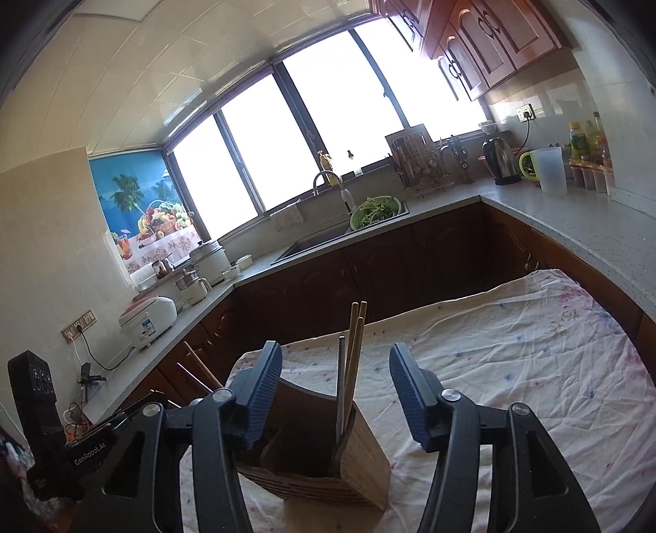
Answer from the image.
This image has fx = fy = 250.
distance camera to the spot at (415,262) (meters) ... 1.151
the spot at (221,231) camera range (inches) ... 85.2
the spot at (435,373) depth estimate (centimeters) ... 34.3
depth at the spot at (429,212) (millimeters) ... 1037
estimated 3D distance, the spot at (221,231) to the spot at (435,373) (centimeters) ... 226.5
